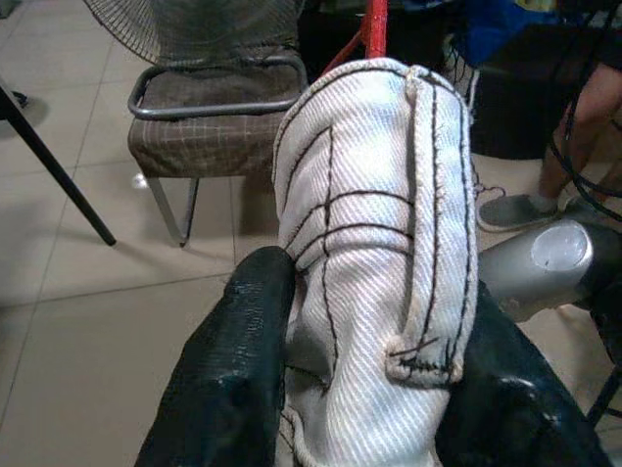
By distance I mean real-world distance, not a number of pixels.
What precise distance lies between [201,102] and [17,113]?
38.8 centimetres

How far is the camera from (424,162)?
70mm

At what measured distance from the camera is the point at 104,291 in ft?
3.255

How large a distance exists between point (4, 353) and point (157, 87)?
2.408 feet

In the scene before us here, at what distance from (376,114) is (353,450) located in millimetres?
60

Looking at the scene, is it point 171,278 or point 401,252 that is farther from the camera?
point 171,278

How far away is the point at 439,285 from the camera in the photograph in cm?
6.1

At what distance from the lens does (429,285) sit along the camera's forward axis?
6.1cm

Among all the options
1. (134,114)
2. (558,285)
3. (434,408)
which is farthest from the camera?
(134,114)

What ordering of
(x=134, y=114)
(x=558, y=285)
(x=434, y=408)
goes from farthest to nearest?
(x=134, y=114) > (x=558, y=285) > (x=434, y=408)

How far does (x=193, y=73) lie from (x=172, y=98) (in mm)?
94

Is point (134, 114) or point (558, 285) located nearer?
point (558, 285)

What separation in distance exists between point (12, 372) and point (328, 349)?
1150 millimetres

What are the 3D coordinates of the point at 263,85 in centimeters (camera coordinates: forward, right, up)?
(95.6, -11.5, 35.6)

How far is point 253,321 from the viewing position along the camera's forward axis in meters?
0.072

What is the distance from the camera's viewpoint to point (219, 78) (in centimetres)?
96.9

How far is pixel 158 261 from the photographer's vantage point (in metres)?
1.029

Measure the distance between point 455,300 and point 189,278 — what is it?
1006 mm

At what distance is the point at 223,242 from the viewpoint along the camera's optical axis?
3.482ft

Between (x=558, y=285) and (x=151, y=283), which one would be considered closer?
(x=558, y=285)

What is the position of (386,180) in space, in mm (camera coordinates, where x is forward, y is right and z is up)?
(70, 13, 9)

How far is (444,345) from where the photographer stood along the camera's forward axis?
0.061m

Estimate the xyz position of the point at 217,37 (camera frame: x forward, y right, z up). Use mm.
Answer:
(931, -219, 462)
